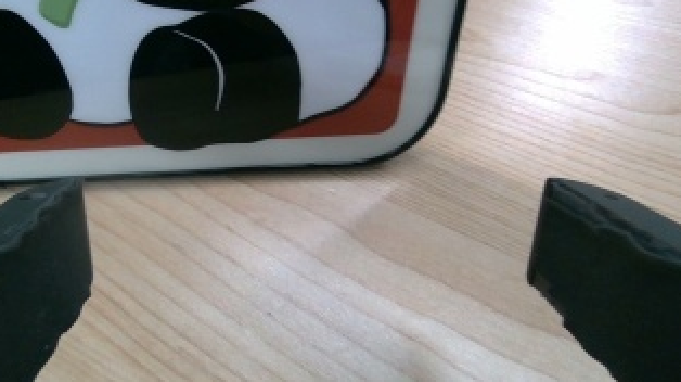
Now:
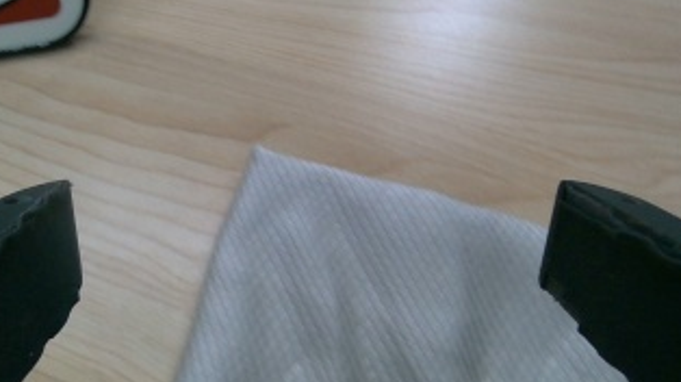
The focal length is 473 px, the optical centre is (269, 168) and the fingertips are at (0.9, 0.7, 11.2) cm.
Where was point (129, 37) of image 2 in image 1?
[457, 165]
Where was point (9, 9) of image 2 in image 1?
[329, 120]
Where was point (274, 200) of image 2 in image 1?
out of view
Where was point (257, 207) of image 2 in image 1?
out of view
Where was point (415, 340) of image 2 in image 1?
out of view
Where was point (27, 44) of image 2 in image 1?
[331, 161]
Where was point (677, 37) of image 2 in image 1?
out of view
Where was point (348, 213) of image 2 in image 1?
out of view
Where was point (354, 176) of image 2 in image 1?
out of view
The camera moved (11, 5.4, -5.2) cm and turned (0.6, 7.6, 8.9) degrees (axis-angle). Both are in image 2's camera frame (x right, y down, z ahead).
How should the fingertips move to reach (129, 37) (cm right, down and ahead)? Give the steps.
Match in image 1: (457, 165)
Lens distortion: small
Without the rotation = (457, 165) rotated by (-0.6, -7.6, -8.9) degrees = (386, 147)
Disparity in x = 386 - 129 = 257 px
Pixels from centre = 386 - 269 = 117 px
Depth = (focal length * move right - pixels from centre * move ahead) / disparity = (473 * 11 - 117 * (-5.2)) / 257 = (5203 - (-608.4)) / 257 = 5811.4 / 257 = 22.6 cm
Right of the camera = (x - centre x) * depth / focal length = (129 - 269) * 22.6 / 473 = -6.7 cm
Down from the camera = (y - centre y) * depth / focal length = (37 - 168) * 22.6 / 473 = -6.3 cm
Offset = (right, down, depth) - fingertips = (-6.7, -6.3, 22.6) - (0.9, 0.7, 11.2) = (-7.6, -7.0, 11.4) cm
Is that point where the fingertips would close? no
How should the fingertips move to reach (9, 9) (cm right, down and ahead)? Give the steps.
Match in image 1: (329, 120)
Lens distortion: small
Without the rotation = (329, 120) rotated by (-0.6, -7.6, -8.9) degrees = (258, 122)
Disparity in x = 258 - 9 = 249 px
Pixels from centre = 258 - 269 = -11 px
Depth = (focal length * move right - pixels from centre * move ahead) / disparity = (473 * 11 - (-11) * (-5.2)) / 249 = (5203 - 57.2) / 249 = 5145.8 / 249 = 20.7 cm
Right of the camera = (x - centre x) * depth / focal length = (9 - 269) * 20.7 / 473 = -11.4 cm
Down from the camera = (y - centre y) * depth / focal length = (9 - 168) * 20.7 / 473 = -7.0 cm
Offset = (right, down, depth) - fingertips = (-11.4, -7.0, 20.7) - (0.9, 0.7, 11.2) = (-12.3, -7.7, 9.5) cm
Is that point where the fingertips would close? no
